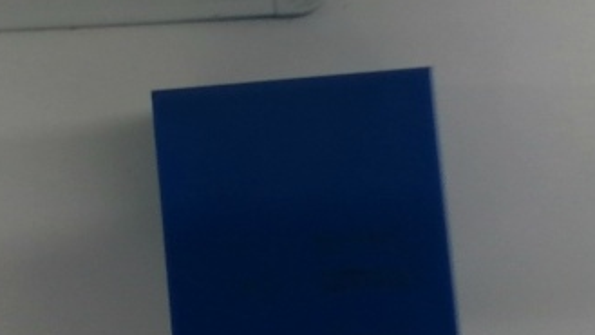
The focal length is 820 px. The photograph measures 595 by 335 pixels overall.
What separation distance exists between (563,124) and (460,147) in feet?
0.08

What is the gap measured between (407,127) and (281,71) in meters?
0.05

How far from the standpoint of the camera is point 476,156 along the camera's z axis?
19.1cm

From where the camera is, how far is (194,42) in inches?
7.47

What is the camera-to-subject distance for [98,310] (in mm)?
195

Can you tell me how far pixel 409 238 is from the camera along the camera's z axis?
0.486 ft

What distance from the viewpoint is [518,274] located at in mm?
193

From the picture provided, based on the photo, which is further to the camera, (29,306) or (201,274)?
(29,306)

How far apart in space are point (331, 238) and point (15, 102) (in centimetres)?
9.1

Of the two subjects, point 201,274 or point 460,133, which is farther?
point 460,133

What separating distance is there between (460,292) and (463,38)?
0.06m

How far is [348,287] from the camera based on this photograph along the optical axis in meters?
0.15

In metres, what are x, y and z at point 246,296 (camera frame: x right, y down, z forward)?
(-0.009, 0.023, 0.145)

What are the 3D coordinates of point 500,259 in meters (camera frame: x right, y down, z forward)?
(0.047, 0.021, 0.193)

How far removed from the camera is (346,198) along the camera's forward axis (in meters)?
0.15

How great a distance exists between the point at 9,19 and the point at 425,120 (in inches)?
4.03

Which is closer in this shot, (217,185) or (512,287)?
(217,185)

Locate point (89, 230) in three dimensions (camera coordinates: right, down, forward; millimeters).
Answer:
(-49, 15, 194)

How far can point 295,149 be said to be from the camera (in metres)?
0.15

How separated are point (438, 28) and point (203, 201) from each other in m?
0.08

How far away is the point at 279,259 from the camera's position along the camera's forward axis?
0.477ft
